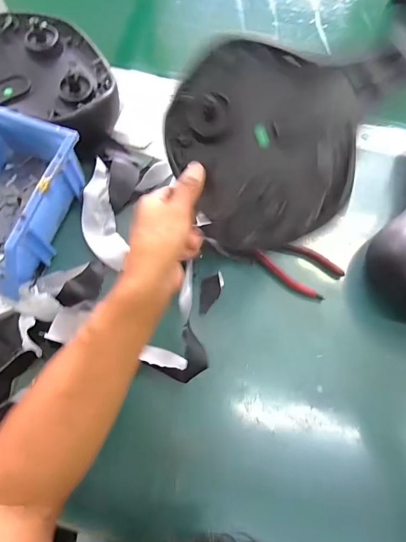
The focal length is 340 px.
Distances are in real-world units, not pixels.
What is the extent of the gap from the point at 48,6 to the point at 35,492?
102.61 inches

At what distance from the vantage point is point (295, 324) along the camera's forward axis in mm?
373

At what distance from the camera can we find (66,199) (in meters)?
0.395

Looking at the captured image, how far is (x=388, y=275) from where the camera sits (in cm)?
37.8

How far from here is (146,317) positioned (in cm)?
27.4

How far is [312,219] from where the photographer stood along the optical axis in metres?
0.279

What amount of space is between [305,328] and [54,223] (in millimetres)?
304

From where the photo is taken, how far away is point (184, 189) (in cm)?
29.9

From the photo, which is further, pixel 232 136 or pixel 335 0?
pixel 335 0

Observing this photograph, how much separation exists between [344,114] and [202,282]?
20.7 cm

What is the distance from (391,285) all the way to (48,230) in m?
0.381

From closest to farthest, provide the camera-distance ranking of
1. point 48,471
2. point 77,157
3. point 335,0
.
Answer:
point 48,471 → point 77,157 → point 335,0

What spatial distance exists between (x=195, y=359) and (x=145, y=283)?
0.324 ft

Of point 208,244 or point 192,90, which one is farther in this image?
point 208,244

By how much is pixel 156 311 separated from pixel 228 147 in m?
0.165

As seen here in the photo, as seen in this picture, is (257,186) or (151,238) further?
(257,186)

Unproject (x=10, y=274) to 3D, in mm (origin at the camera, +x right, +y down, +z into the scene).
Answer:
(-189, 4, 326)

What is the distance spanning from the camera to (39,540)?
9.28 inches

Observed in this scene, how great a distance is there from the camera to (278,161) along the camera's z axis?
0.309 meters

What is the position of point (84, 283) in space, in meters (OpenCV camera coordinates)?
(-0.132, 0.014, 0.373)

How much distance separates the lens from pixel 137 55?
95.3 cm

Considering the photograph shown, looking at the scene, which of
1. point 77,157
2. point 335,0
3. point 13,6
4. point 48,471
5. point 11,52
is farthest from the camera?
point 13,6

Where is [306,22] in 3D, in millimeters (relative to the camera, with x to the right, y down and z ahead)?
(162, -391, 553)
